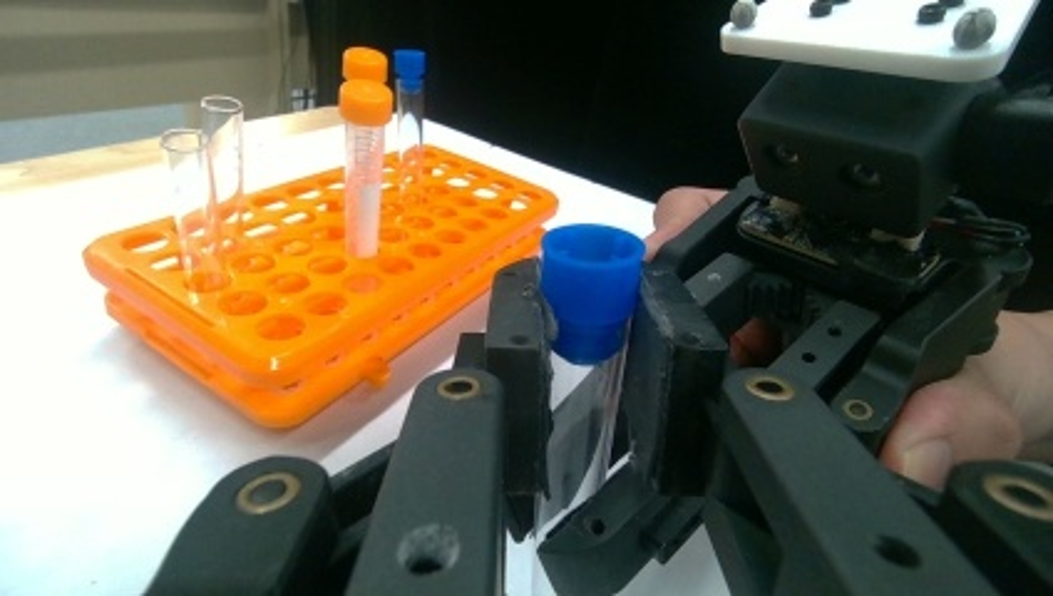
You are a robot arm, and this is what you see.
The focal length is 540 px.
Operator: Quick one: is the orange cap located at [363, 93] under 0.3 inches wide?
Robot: No.
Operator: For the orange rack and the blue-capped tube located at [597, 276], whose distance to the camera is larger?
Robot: The orange rack.
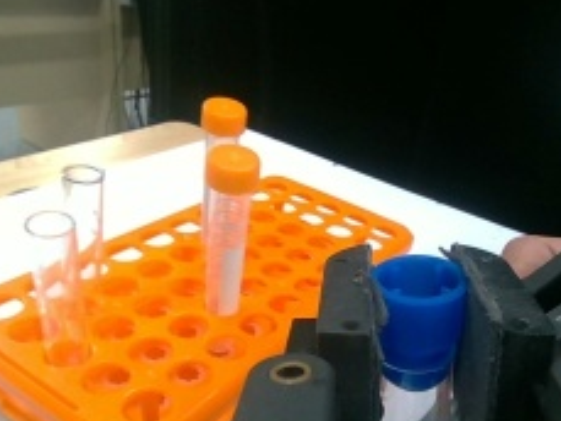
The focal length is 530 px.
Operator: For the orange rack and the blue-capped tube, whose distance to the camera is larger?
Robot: The orange rack.
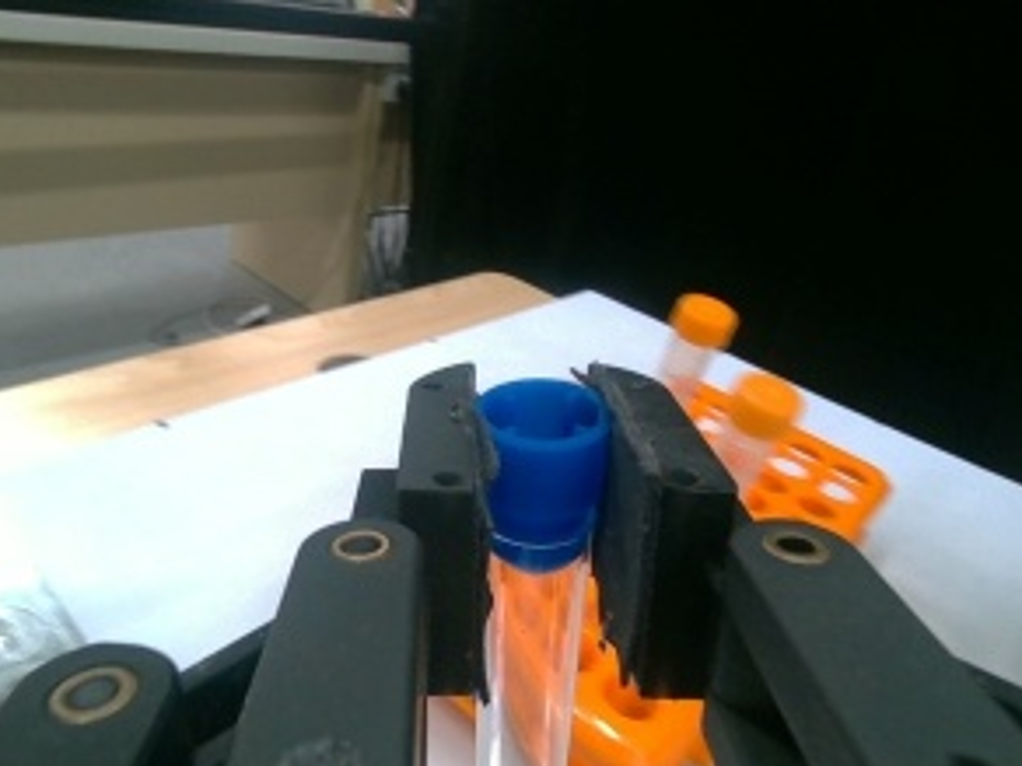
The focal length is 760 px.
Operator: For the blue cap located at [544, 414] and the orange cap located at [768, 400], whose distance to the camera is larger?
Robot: The orange cap.
